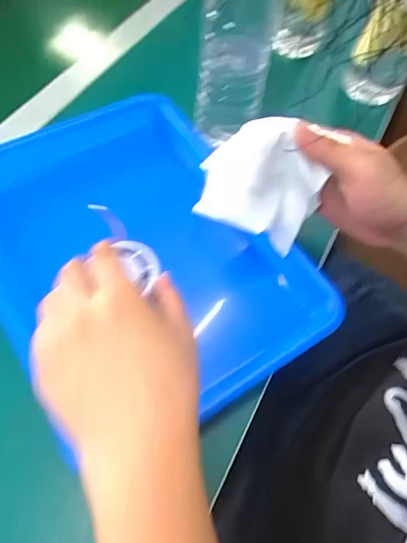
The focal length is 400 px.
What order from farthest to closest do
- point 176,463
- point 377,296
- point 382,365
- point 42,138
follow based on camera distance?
point 377,296
point 382,365
point 42,138
point 176,463

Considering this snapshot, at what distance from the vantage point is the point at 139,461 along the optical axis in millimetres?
209

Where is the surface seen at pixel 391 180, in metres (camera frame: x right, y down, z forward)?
(0.145, -0.070, 0.310)

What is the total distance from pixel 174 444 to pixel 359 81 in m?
0.453

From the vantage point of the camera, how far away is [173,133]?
1.517 ft

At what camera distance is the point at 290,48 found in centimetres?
51.2

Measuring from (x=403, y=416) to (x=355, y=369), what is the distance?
0.493 ft

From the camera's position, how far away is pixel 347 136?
12.40 inches

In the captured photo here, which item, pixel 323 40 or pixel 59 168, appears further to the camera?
pixel 323 40

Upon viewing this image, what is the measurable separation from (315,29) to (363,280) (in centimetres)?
33.2

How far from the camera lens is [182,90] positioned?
0.733 m

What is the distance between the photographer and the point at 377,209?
0.313 metres

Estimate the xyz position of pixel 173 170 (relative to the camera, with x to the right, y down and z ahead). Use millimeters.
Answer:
(-37, -127, 506)

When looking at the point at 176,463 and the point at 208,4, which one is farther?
the point at 208,4

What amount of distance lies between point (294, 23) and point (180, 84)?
27.5 centimetres

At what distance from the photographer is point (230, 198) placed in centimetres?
34.0

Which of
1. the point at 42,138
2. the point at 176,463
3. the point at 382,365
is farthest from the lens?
the point at 382,365

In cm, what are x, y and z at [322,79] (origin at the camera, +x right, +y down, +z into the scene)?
(16.3, -26.3, 55.0)

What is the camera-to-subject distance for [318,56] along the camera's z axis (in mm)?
551

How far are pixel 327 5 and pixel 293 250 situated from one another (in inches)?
14.36

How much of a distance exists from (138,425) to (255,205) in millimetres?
199

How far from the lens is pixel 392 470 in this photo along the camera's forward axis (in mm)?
292

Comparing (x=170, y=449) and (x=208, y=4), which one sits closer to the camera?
(x=170, y=449)
